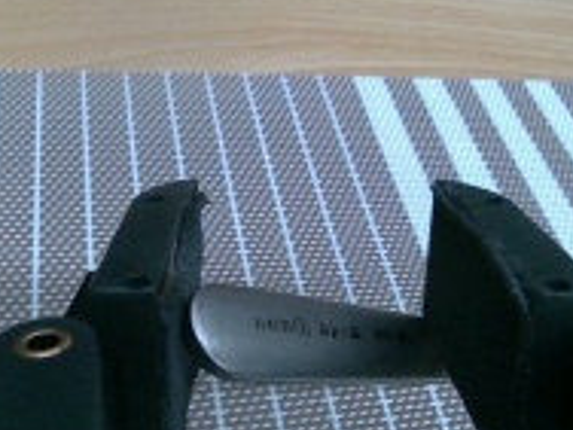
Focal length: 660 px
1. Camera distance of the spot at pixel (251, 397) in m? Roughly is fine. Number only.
0.15
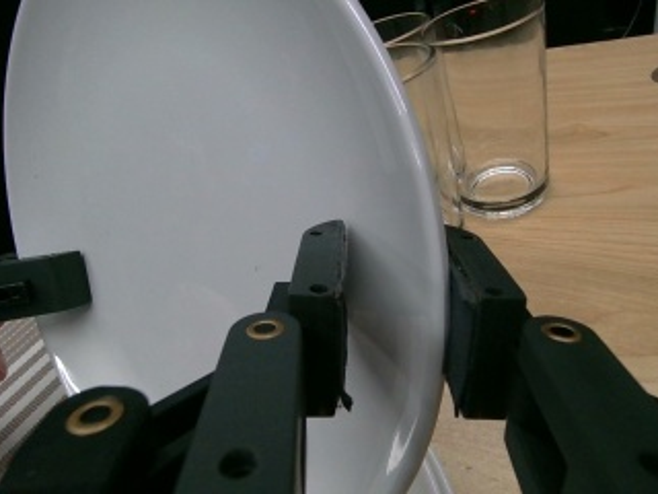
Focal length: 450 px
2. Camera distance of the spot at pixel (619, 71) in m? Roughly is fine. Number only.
0.35
